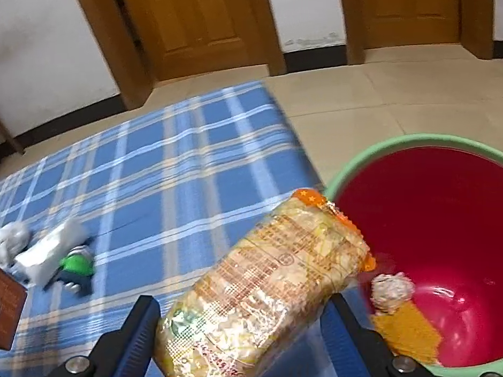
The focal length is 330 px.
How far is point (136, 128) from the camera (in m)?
0.419
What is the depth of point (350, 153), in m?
1.119
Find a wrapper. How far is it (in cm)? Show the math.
Location: (259, 298)
Edges: (211, 269), (290, 343)
Apparent size = √((290 − 211)² + (343 − 269)²) = 108 px
Actual size ≈ 3.8 cm
Distance from the camera = focal length × actual size / apparent size = 330 × 3.8 / 108 = 11.6 cm
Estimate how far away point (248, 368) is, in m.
0.096
